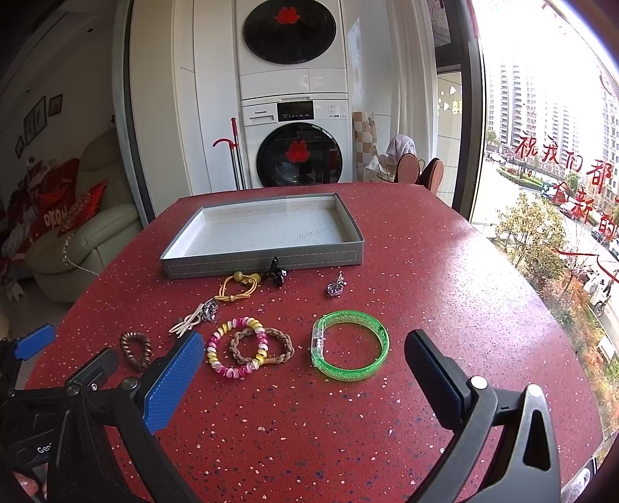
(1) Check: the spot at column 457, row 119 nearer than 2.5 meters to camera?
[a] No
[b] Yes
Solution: [b]
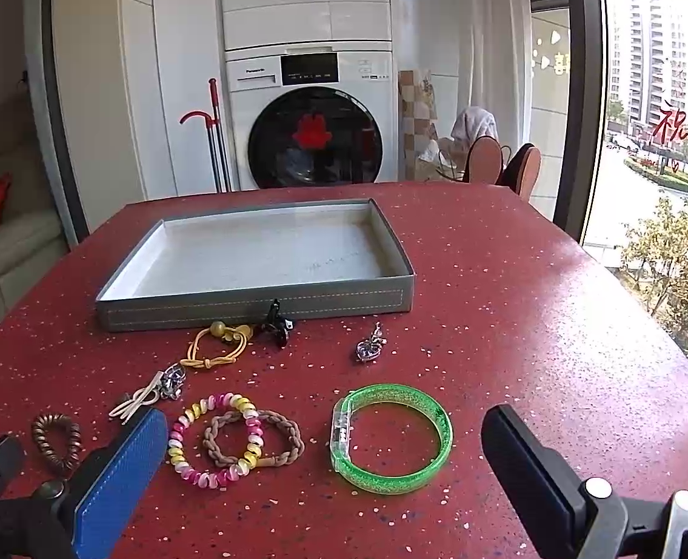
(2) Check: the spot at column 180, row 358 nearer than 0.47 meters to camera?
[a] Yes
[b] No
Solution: [a]
